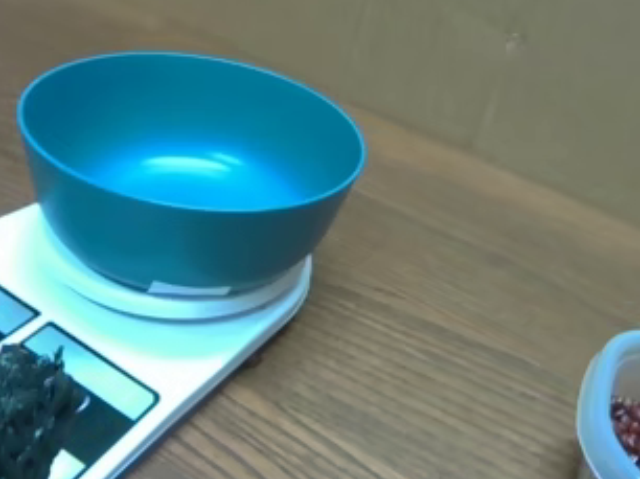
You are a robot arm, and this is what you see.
Width of the bright-blue bowl please. Report lengths in millimetres. 151
